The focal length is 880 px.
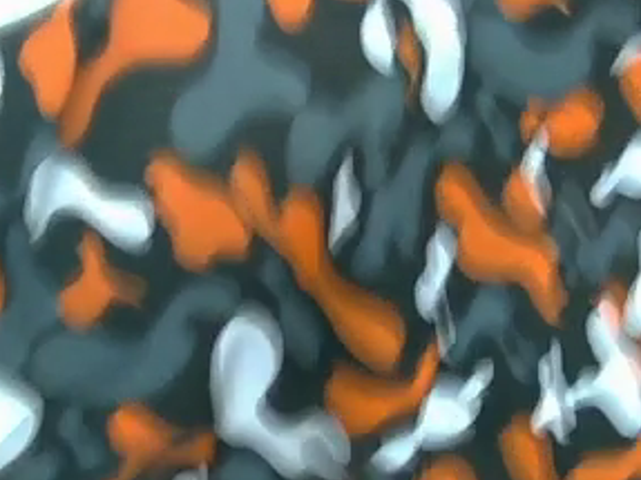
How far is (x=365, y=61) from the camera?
28.2 cm

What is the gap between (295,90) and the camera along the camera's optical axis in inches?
10.99

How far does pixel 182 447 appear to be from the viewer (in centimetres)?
28.6

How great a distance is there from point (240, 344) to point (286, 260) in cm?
3.2

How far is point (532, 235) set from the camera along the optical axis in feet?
1.030

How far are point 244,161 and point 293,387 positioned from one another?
7.4 centimetres

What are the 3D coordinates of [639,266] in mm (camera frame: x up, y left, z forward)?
(-11, -117, 330)

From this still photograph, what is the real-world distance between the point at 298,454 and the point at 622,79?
0.594ft

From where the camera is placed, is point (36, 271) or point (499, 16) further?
point (499, 16)

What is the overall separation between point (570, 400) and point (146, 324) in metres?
0.151

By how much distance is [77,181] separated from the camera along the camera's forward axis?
27.1cm

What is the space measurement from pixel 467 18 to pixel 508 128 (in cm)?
4.0

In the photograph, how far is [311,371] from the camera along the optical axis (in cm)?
28.5

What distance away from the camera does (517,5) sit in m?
0.323

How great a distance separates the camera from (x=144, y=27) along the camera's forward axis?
0.277m

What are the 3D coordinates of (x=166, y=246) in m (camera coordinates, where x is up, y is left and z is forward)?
(-0.003, 0.050, 0.284)

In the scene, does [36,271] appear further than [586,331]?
No

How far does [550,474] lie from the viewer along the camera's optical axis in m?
0.301

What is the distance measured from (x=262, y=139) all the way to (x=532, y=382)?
0.410ft

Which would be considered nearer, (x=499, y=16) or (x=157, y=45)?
(x=157, y=45)

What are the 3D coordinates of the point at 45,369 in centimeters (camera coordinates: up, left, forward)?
(-4.1, 8.6, 27.0)
